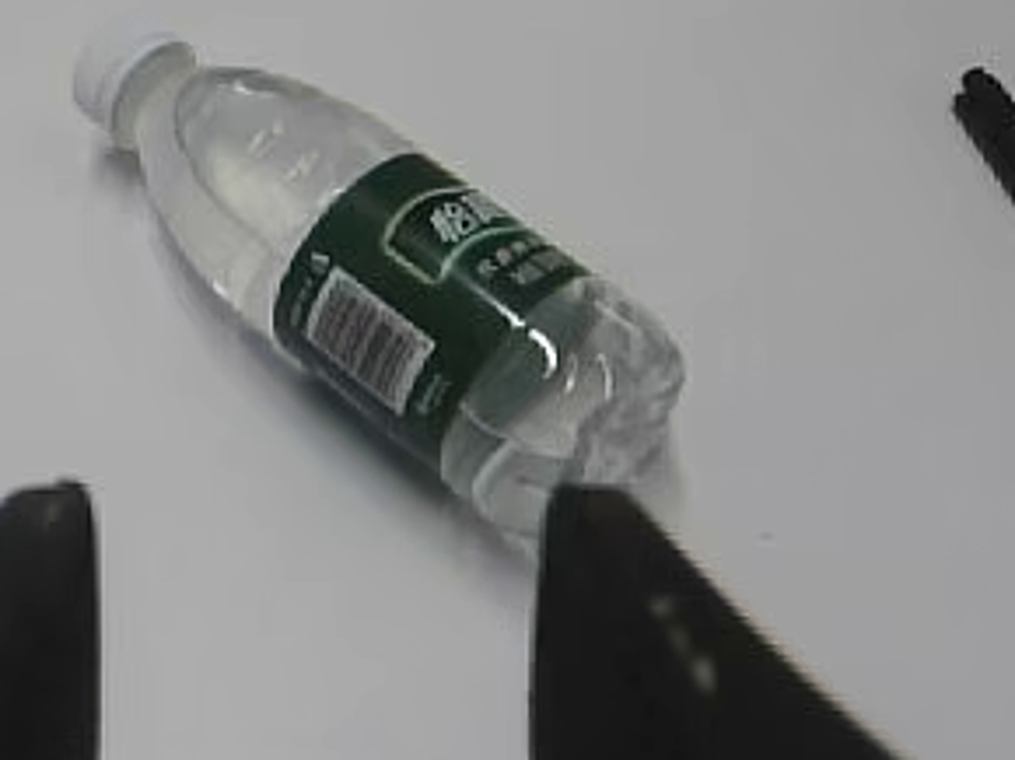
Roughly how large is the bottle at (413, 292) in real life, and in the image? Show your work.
Real span ≈ 18.0 cm
Opposite edges: (98, 37), (642, 477)
Span in the image = √((642 − 98)² + (477 − 37)²) = 700 px
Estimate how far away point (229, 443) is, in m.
0.413
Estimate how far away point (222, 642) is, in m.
0.378
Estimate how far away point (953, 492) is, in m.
0.402
